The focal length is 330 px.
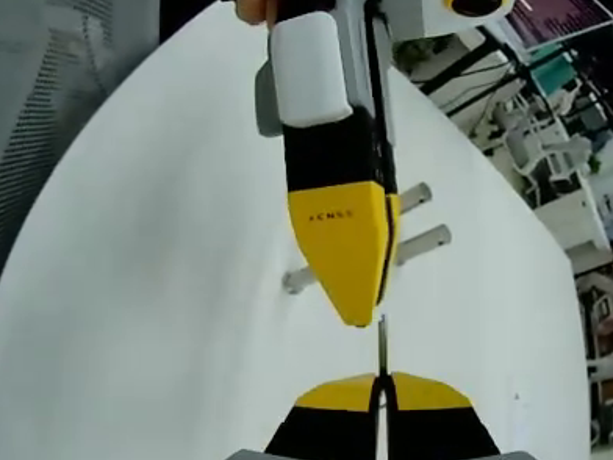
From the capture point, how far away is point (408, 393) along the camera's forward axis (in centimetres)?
8.9

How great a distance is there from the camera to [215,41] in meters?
0.288

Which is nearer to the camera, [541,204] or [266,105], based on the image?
[266,105]

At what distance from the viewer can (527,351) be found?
1.431 ft

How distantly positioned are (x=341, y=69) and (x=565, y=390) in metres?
0.789

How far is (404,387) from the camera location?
95 mm

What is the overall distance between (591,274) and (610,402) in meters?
1.903

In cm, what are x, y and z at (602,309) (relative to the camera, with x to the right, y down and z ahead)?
(354.4, 101.0, 275.8)

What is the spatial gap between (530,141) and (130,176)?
2676 mm

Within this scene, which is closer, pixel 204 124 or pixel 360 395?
pixel 360 395

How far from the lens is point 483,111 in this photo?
2.129 metres

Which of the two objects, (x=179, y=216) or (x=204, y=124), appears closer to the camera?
(x=179, y=216)

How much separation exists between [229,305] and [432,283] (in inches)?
9.22

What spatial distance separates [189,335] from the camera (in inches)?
7.53

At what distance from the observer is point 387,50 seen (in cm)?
13.8

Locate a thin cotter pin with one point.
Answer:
(383,346)

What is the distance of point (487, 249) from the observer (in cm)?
46.3

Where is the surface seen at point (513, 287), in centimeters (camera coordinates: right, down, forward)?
(35.0, 10.1, 48.1)
